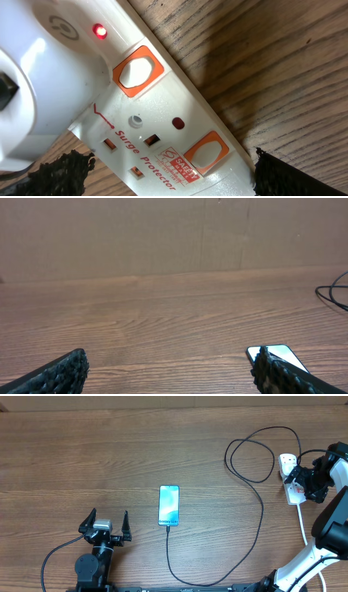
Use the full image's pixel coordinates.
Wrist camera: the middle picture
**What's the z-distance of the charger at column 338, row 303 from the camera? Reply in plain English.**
In this image, the depth of the charger at column 338, row 303 is roughly 42.8 cm.

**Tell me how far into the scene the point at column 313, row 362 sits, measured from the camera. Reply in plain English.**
The point at column 313, row 362 lies at roughly 28.9 cm from the camera.

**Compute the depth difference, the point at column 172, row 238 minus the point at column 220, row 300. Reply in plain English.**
With the point at column 220, row 300 set to zero depth, the point at column 172, row 238 sits at 11.0 cm.

